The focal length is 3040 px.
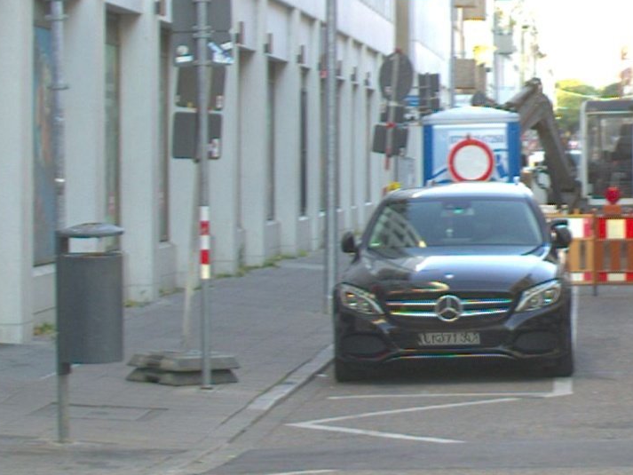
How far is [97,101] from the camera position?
2851 cm

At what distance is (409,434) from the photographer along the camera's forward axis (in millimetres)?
18170

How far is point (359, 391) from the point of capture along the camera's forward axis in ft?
71.7

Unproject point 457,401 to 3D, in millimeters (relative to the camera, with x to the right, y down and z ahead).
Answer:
(953, 1102, 20568)

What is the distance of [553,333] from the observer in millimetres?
22168

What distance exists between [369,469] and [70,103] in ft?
42.3

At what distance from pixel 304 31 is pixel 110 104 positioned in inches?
713

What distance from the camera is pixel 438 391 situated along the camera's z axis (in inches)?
847

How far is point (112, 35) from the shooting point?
1122 inches

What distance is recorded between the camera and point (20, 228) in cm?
2477

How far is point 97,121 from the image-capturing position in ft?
93.5

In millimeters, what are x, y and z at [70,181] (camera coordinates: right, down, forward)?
(-2288, -520, 28473)

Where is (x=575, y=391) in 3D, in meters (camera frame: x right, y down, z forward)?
(1.81, 1.06, 21.18)

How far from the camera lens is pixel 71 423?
18560 mm
